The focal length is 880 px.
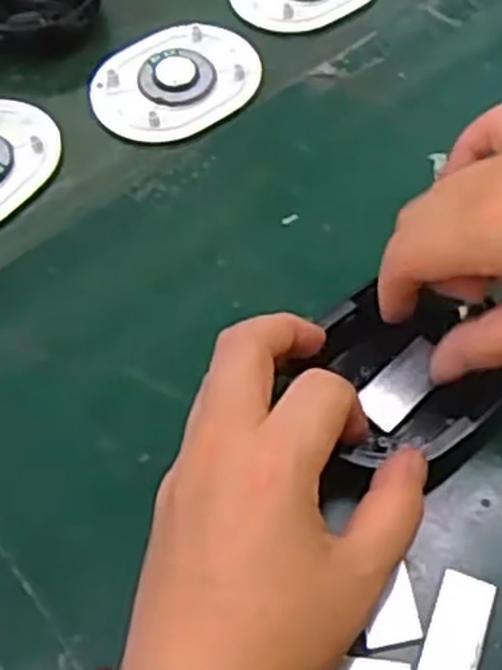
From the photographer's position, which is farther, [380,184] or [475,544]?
[380,184]

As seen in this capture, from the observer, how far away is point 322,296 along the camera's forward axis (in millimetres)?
383

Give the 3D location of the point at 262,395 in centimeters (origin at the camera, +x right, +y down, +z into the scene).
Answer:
(0.4, 2.0, 29.7)

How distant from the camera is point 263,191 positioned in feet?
1.35

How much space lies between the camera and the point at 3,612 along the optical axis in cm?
32.3

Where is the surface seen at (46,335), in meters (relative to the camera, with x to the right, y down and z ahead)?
(-0.087, 0.000, 0.380)

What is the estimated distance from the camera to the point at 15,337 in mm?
381

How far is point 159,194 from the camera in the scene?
412 millimetres

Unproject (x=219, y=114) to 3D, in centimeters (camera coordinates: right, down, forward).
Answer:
(-1.6, -11.3, 44.6)

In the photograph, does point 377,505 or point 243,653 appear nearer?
point 243,653

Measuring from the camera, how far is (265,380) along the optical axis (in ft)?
0.98

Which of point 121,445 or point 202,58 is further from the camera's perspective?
point 202,58

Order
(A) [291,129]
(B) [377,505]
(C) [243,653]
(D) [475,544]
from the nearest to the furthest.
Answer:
(C) [243,653] → (B) [377,505] → (D) [475,544] → (A) [291,129]

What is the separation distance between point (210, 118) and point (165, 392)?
0.16 m

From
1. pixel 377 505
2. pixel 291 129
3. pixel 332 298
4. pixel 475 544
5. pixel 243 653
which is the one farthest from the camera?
pixel 291 129

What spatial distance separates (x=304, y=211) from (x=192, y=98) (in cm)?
9.4

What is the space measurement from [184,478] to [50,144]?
0.724 feet

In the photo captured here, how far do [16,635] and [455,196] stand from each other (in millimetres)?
219

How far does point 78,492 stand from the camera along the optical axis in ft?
1.13

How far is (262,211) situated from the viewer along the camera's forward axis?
40.5 cm

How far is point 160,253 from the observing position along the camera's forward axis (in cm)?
39.6

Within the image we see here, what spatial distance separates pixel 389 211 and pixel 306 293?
6.2 centimetres
